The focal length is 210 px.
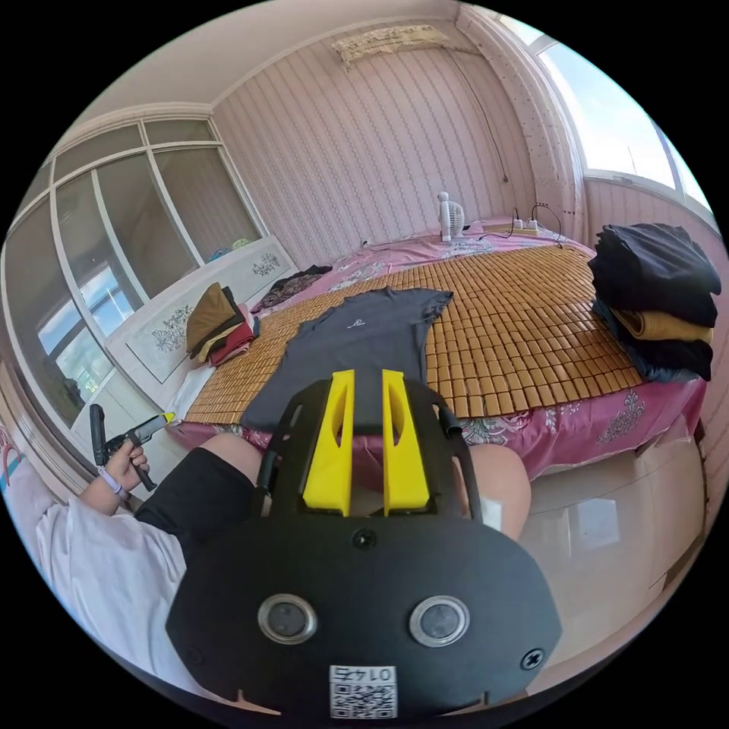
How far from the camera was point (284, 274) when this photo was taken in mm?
2120

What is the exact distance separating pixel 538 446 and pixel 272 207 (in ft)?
9.481

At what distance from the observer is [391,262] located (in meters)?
1.234

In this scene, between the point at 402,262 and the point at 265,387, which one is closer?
the point at 265,387

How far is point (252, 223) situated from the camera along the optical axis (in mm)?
1939

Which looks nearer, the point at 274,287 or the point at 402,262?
the point at 402,262

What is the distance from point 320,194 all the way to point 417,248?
54.22 inches

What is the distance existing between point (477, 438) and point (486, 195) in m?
2.314

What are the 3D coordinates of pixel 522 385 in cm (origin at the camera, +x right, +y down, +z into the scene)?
(28.6, 2.7, 33.0)

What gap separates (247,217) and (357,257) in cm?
151.0

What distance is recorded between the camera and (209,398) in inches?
30.57

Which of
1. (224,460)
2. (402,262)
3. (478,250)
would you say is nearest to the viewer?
(224,460)

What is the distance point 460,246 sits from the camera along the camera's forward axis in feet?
3.465

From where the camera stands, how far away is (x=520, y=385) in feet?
1.083

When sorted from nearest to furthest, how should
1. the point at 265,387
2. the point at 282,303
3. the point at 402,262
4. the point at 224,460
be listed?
1. the point at 224,460
2. the point at 265,387
3. the point at 402,262
4. the point at 282,303

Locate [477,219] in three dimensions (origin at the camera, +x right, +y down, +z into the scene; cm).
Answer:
(109.3, -149.0, 161.5)

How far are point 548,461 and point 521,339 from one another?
27.0 centimetres

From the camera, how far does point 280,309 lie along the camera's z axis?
1.364m

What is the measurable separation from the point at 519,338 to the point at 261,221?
2.781 meters

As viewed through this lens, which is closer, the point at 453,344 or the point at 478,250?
the point at 453,344

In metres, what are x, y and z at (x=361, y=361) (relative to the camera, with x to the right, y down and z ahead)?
(-0.014, -0.025, 0.550)

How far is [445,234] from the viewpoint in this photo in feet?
3.928

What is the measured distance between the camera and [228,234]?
172.0cm
